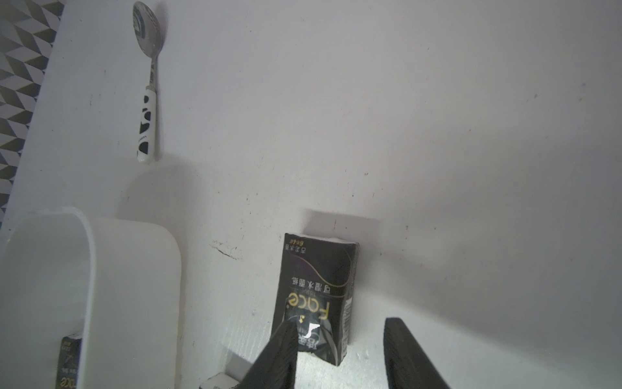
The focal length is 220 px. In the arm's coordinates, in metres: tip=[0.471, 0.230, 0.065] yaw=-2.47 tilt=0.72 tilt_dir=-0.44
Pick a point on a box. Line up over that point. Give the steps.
Box: at (318, 262)
Where the gripper would land: (348, 308)
Offset right in the image ≈ -0.015 m
Offset up in the image ≈ 0.023 m
Image right, in the arm's axes = (cos(yaw), sin(yaw)) = (cos(-2.47), sin(-2.47)) = (-0.783, -0.622)
Image up, in the arm's axes = (-sin(yaw), cos(yaw)) = (0.622, -0.783)
Move = offset right × image right + offset up × image up = -0.015 × (-0.783, -0.622) + 0.023 × (0.622, -0.783) = (0.026, -0.009) m
Goal = tip + move = (0.471, 0.230) + (0.026, -0.009) = (0.497, 0.221) m
Length of the move = √(0.026² + (-0.009)²) = 0.028 m
Already lined up (within 0.02 m)? 0.028 ≥ 0.02, so no
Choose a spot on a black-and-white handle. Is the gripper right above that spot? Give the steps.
Black-and-white handle: at (147, 116)
Where the gripper would land: (348, 308)
Offset right in the image ≈ -0.221 m
Offset up in the image ≈ 0.155 m
Image right, in the arm's axes = (cos(yaw), sin(yaw)) = (cos(-2.47), sin(-2.47)) = (-0.783, -0.622)
Image up, in the arm's axes = (-sin(yaw), cos(yaw)) = (0.622, -0.783)
Move = offset right × image right + offset up × image up = -0.221 × (-0.783, -0.622) + 0.155 × (0.622, -0.783) = (0.269, 0.016) m
Goal = tip + move = (0.471, 0.230) + (0.269, 0.016) = (0.740, 0.246) m
Length of the move = √(0.269² + 0.016²) = 0.269 m
Lined up (within 0.02 m)? 0.269 ≥ 0.02, so no
